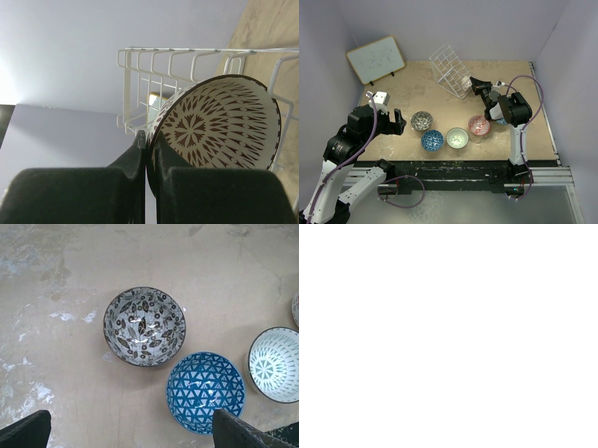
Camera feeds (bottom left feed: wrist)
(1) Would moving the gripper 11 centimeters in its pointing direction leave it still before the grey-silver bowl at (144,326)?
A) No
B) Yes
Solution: B
